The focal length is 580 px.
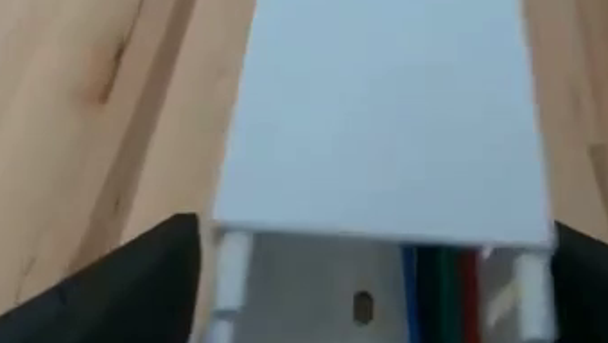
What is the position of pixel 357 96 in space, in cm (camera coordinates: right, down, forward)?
(1.0, -1.4, 10.4)

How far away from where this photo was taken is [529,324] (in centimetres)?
8.7

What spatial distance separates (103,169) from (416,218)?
0.326 feet

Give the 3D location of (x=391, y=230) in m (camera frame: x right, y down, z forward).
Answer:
(0.014, 0.009, 0.091)

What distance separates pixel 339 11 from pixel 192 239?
0.170 feet

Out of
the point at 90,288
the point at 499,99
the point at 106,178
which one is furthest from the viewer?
the point at 106,178

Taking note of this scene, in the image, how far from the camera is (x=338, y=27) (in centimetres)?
11.1

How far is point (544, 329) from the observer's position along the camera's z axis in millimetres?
86

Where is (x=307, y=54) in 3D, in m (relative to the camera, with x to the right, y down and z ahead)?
(0.001, -0.022, 0.108)

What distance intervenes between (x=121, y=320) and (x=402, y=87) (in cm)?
6.1

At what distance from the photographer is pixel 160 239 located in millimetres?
94

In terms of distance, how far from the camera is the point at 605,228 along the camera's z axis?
14.2 cm

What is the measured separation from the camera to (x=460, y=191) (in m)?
0.094

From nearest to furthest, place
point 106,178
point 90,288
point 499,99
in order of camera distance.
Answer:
point 90,288
point 499,99
point 106,178

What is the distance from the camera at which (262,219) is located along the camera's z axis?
92 millimetres

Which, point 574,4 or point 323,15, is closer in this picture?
point 323,15

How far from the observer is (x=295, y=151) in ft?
0.323

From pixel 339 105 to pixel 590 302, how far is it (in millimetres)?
51

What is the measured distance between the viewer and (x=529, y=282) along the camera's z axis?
0.089 m

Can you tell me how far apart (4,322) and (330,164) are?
0.171ft

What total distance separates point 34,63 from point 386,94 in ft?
0.438

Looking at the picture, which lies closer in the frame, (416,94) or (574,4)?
(416,94)
